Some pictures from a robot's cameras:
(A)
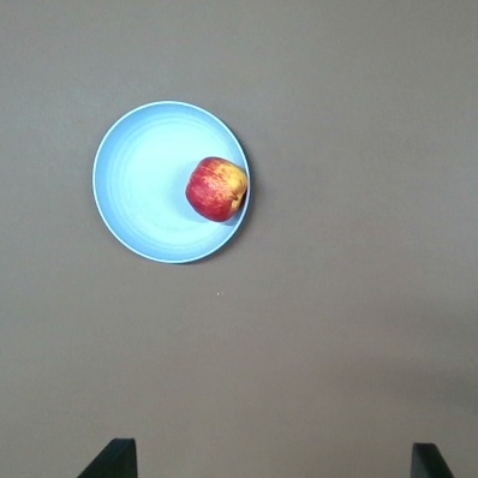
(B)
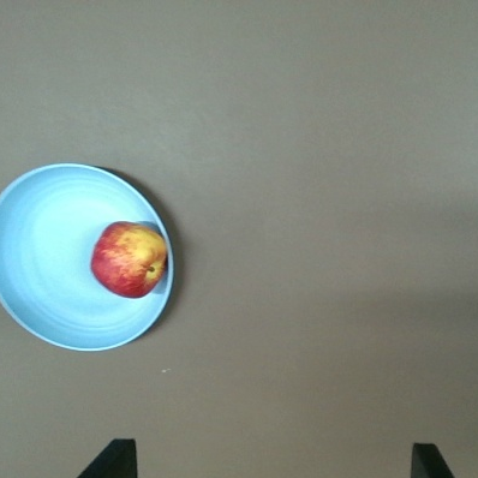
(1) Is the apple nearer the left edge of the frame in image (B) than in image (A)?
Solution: yes
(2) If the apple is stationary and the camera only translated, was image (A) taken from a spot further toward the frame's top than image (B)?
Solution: no
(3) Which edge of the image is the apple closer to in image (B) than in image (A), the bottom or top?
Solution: bottom
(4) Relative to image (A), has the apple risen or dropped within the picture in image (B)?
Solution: dropped
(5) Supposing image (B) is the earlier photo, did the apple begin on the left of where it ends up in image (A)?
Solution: yes
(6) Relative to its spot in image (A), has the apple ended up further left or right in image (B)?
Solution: left
